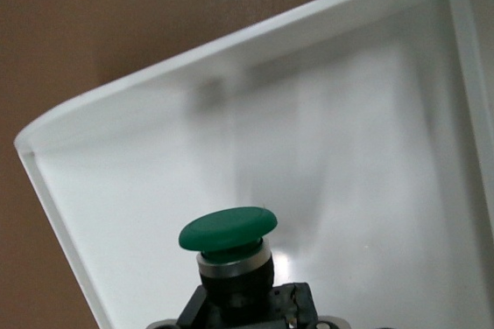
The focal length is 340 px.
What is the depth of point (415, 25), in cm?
18.0
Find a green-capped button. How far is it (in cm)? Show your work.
Location: (222, 230)
Endpoints: (178, 241), (276, 225)
Span in the image = sqrt((276 - 178)^2 + (241 - 225)^2) = 99 px
True span ≈ 3.7 cm
Distance = focal length * true span / span in the image = 340 * 3.7 / 99 = 12.7 cm
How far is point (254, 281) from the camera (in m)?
0.123
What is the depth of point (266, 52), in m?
0.178
